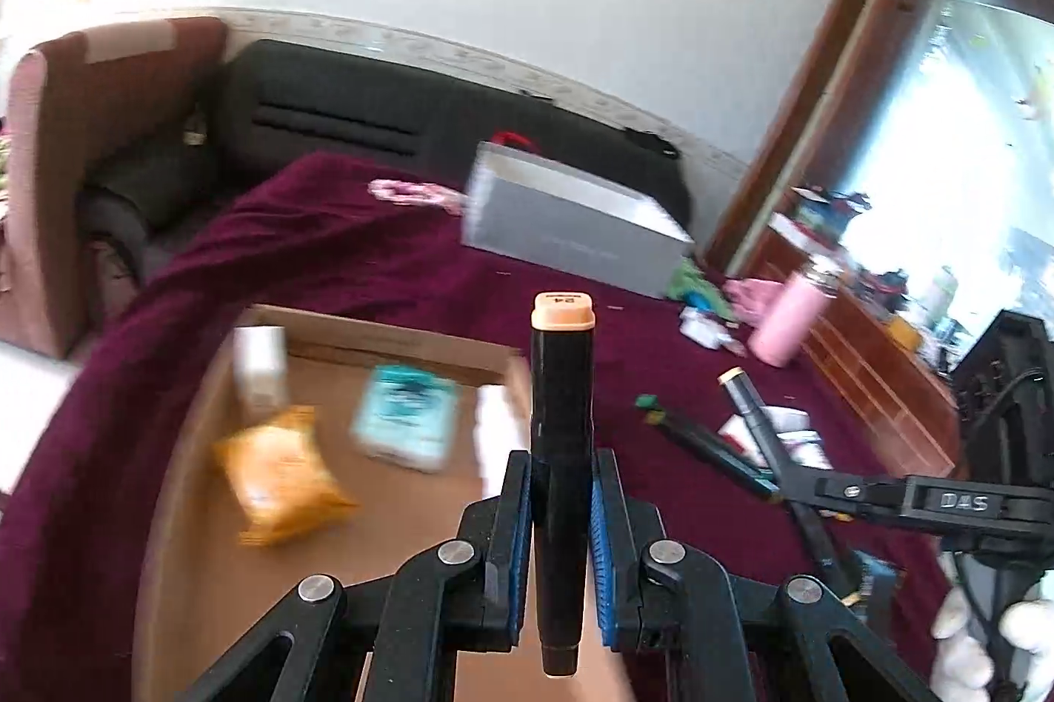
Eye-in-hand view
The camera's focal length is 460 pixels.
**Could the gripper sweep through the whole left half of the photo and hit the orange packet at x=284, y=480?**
Yes

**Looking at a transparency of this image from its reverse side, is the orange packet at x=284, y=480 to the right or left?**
Right

